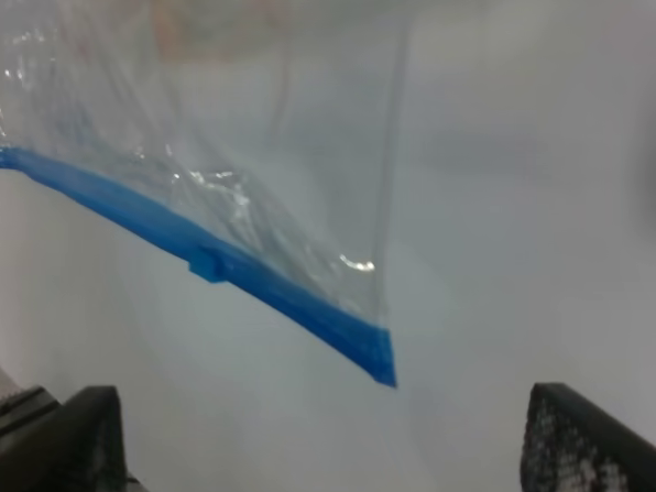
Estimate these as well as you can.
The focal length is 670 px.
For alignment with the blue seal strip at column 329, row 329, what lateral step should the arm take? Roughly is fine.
right by 1 cm
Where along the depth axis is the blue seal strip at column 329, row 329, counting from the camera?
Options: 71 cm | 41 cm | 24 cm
24 cm
